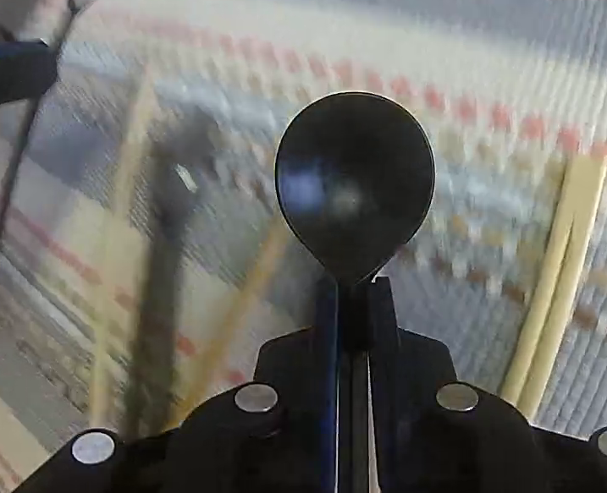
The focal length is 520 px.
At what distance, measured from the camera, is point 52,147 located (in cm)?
26.7

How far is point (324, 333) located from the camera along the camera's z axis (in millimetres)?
96

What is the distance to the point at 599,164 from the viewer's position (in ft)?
0.50

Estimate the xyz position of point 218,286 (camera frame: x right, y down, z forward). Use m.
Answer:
(-0.033, 0.016, 0.205)

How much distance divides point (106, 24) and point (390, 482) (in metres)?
0.29

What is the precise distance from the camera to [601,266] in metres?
0.15

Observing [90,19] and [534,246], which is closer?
[534,246]

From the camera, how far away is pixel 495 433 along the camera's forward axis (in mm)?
65

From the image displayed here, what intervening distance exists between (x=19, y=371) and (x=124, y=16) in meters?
0.21

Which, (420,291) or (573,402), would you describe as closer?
(573,402)

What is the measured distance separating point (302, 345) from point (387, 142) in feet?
0.17

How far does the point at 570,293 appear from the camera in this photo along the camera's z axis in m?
0.15

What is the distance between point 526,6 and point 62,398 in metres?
0.27

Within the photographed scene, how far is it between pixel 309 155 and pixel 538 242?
90 millimetres

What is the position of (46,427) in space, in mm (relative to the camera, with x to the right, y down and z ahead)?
(-129, 94, 230)

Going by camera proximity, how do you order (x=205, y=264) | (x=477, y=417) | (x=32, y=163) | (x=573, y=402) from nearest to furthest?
(x=477, y=417)
(x=573, y=402)
(x=205, y=264)
(x=32, y=163)

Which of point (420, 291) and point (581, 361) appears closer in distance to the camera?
point (581, 361)

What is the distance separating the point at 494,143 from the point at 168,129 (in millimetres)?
145

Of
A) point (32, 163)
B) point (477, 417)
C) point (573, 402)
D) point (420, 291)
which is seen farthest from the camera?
point (32, 163)

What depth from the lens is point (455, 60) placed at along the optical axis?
184mm

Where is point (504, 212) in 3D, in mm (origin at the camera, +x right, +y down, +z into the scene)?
(68, -10, 167)

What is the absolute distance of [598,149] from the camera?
0.16m

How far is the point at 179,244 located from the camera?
217 mm
